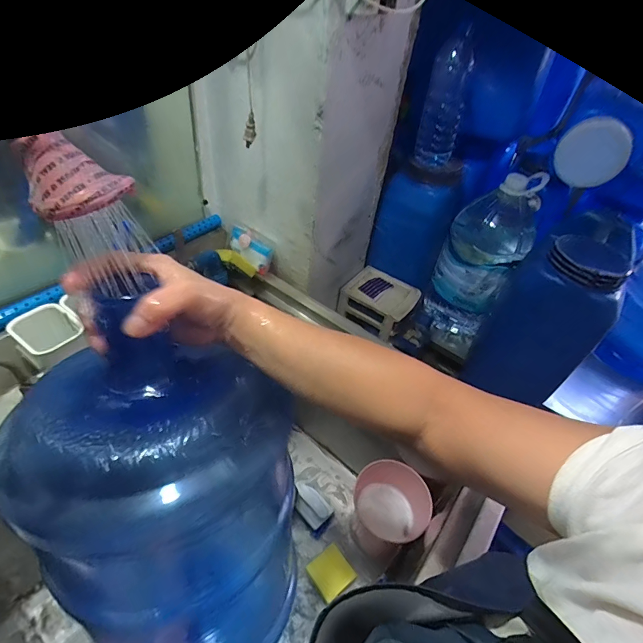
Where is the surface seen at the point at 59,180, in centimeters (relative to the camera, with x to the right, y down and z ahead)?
(-17.5, -9.4, 25.2)

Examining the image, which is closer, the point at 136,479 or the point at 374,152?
the point at 136,479

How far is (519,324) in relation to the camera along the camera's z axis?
784 millimetres

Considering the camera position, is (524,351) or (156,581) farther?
(524,351)

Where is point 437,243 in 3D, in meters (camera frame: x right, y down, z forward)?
(0.283, -0.191, 0.925)

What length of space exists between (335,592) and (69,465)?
0.650 metres

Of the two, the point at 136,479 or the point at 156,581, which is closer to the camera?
the point at 136,479

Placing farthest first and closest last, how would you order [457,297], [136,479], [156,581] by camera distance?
[457,297]
[156,581]
[136,479]

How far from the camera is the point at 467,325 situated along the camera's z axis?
3.374ft

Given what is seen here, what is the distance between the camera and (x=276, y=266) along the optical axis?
0.807 metres

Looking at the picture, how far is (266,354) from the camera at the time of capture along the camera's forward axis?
347 millimetres

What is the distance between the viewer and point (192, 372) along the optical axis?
34.7cm

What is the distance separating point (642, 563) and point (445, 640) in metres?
0.132

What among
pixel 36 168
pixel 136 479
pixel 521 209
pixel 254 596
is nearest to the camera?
pixel 36 168

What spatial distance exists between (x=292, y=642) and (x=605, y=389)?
978 mm

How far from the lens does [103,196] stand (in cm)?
26.6

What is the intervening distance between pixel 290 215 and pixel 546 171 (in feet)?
1.841

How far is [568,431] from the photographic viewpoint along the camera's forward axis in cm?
26.4

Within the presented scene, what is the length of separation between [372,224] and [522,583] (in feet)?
2.426

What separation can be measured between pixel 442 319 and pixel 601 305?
1.504ft

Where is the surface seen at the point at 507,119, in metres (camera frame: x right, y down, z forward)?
(0.435, -0.473, 0.881)

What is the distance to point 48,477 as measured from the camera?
0.890ft

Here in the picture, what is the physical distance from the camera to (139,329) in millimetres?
284
